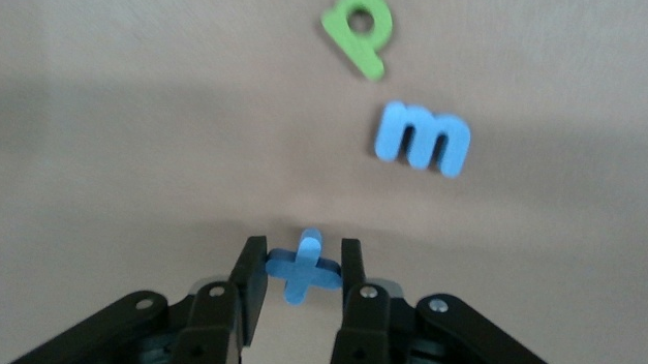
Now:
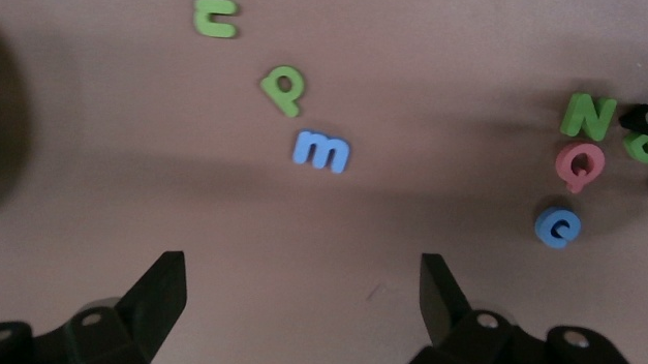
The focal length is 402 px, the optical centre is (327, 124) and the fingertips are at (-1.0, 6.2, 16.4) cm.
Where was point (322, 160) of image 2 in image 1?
[425, 154]
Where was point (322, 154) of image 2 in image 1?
[425, 144]
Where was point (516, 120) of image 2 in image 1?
out of view
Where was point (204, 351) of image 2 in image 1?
out of view
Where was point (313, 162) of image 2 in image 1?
[410, 159]
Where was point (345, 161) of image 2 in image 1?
[464, 156]
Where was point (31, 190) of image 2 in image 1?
out of view
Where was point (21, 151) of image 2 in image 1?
out of view
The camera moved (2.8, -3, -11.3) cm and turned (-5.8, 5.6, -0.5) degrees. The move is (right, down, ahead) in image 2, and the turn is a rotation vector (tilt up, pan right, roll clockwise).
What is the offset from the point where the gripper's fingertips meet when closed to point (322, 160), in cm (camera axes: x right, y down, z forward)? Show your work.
In image 1: (425, 154)
Lens distortion: small
With the camera's turn undone = (425, 154) rotated by (5.8, -5.6, 0.5) degrees = (384, 114)
Disparity in x = 384 - 322 = 62 px
Pixels from centre = 384 - 327 = 57 px
Depth = (focal length * move right - pixels from centre * move ahead) / disparity = (402 * 2.8 - 57 * (-11.3)) / 62 = (1125.6 - (-644.1)) / 62 = 1769.7 / 62 = 28.5 cm
Right of the camera = (x - centre x) * depth / focal length = (322 - 327) * 28.5 / 402 = -0.4 cm
Down from the camera = (y - centre y) * depth / focal length = (160 - 124) * 28.5 / 402 = 2.6 cm
From the fingertips = (right, down, depth) - fingertips = (-0.4, 2.6, 28.5) - (-1.0, 6.2, 16.4) = (0.6, -3.6, 12.1) cm
Is that point where the fingertips would close? no
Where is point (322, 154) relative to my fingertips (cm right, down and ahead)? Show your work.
In image 1: (425, 144)
Lens distortion: small
With the camera's turn undone = (425, 144) rotated by (5.8, -5.6, 0.5) degrees = (384, 104)
Disparity in x = 384 - 322 = 62 px
Pixels from centre = 384 - 327 = 57 px
Depth = (focal length * move right - pixels from centre * move ahead) / disparity = (402 * 2.8 - 57 * (-11.3)) / 62 = (1125.6 - (-644.1)) / 62 = 1769.7 / 62 = 28.5 cm
Right of the camera = (x - centre x) * depth / focal length = (322 - 327) * 28.5 / 402 = -0.4 cm
Down from the camera = (y - centre y) * depth / focal length = (154 - 124) * 28.5 / 402 = 2.1 cm
From the fingertips = (right, down, depth) - fingertips = (-0.4, 2.1, 28.5) - (-1.0, 6.2, 16.4) = (0.6, -4.1, 12.1) cm
Is that point where the fingertips would close? no
